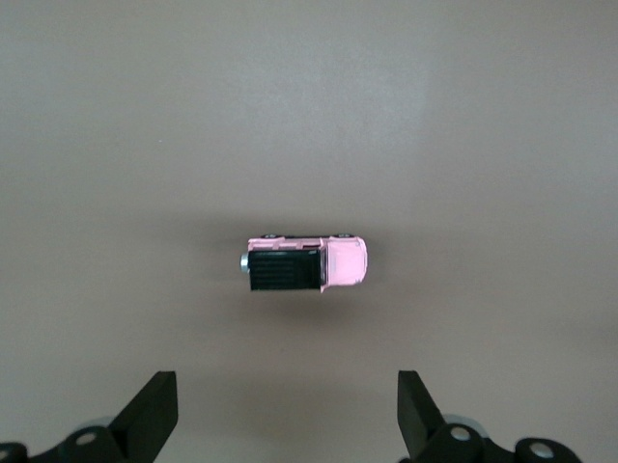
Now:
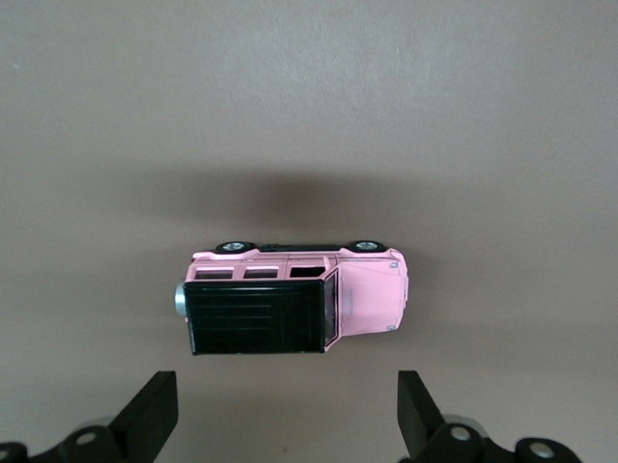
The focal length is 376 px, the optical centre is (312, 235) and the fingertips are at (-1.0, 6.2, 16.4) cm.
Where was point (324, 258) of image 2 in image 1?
[320, 240]
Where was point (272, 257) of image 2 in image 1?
[292, 240]
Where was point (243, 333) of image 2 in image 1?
[278, 278]
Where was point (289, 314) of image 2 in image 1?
[302, 268]
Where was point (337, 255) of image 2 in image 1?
[327, 239]
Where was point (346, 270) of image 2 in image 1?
[331, 247]
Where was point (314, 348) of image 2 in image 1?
[315, 287]
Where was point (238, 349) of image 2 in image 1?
[275, 287]
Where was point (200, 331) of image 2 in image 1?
[255, 276]
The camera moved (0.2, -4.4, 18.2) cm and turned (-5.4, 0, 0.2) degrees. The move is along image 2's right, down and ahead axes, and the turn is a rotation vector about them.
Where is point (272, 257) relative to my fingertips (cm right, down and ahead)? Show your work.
Match in image 1: (292, 240)
Lens distortion: small
Without the rotation = (292, 240) rotated by (5.4, 0, -0.2) degrees = (292, 205)
Parallax in y = 205 - 257 = -52 px
Pixels from centre = 205 - 235 = -30 px
Depth = (focal length * move down - pixels from centre * move ahead) / parallax = (376 * (-4.4) - (-30) * 18.2) / (-52) = (-1654.4 - (-546)) / (-52) = -1108.4 / (-52) = 21.3 cm
Right of the camera = (x - centre x) * depth / focal length = (272 - 312) * 21.3 / 376 = -2.3 cm
Down from the camera = (y - centre y) * depth / focal length = (257 - 235) * 21.3 / 376 = 1.2 cm
Offset = (right, down, depth) - fingertips = (-2.3, 1.2, 21.3) - (-1.0, 6.2, 16.4) = (-1.3, -5.0, 4.9) cm
Between the fingers? no
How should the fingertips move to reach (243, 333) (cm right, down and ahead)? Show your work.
Match in image 1: (278, 278)
Lens distortion: small
Without the rotation = (278, 278) rotated by (5.4, 0, -0.2) degrees = (278, 242)
Parallax in y = 242 - 333 = -91 px
Pixels from centre = 242 - 235 = 7 px
Depth = (focal length * move down - pixels from centre * move ahead) / parallax = (376 * (-4.4) - 7 * 18.2) / (-91) = (-1654.4 - 127.4) / (-91) = -1781.8 / (-91) = 19.6 cm
Right of the camera = (x - centre x) * depth / focal length = (243 - 312) * 19.6 / 376 = -3.6 cm
Down from the camera = (y - centre y) * depth / focal length = (333 - 235) * 19.6 / 376 = 5.1 cm
Offset = (right, down, depth) - fingertips = (-3.6, 5.1, 19.6) - (-1.0, 6.2, 16.4) = (-2.6, -1.1, 3.2) cm
Between the fingers? no
